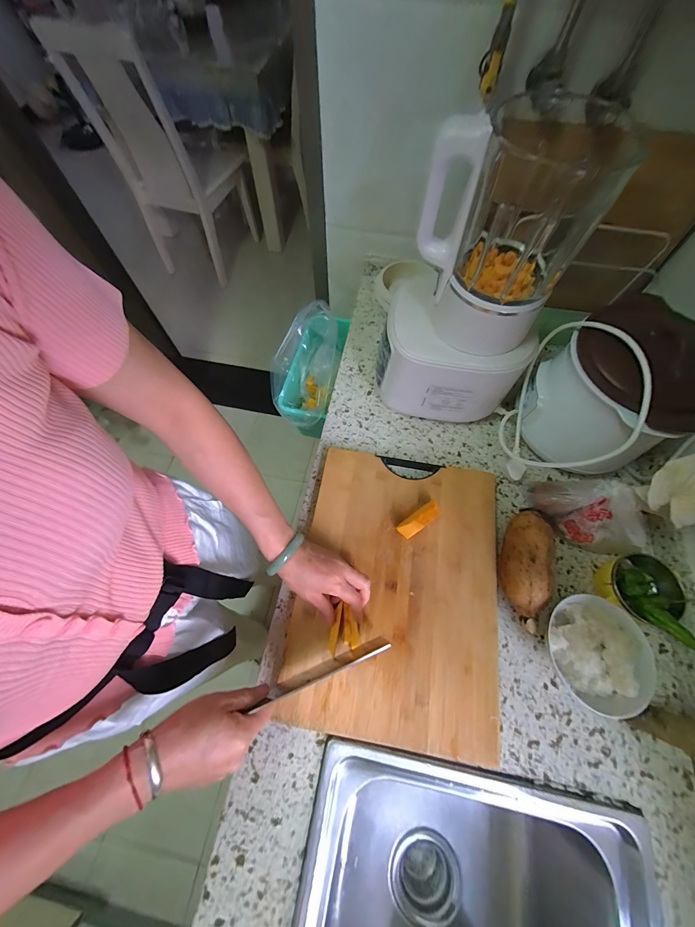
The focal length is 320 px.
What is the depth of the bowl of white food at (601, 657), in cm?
43.5
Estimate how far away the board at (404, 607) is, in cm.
48.0
